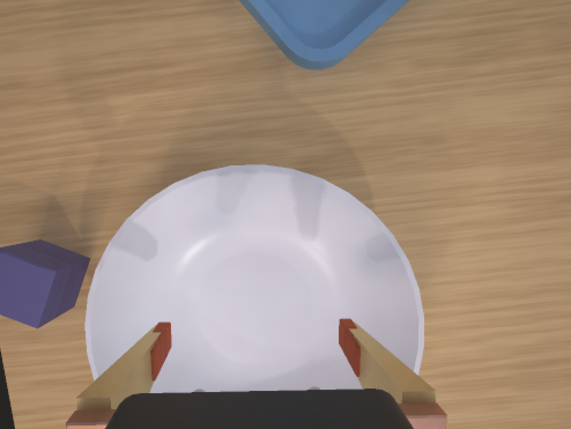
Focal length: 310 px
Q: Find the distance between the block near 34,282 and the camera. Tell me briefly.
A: 163 mm or so.
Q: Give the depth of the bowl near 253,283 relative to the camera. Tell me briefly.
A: Approximately 207 mm.
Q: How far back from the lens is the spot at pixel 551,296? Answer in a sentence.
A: The camera is 228 mm from the spot at pixel 551,296.
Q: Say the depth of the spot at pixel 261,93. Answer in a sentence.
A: The camera is 203 mm from the spot at pixel 261,93.
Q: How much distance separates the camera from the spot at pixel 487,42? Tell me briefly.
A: About 213 mm from the camera.
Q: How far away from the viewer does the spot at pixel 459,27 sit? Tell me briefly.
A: Roughly 211 mm from the viewpoint.
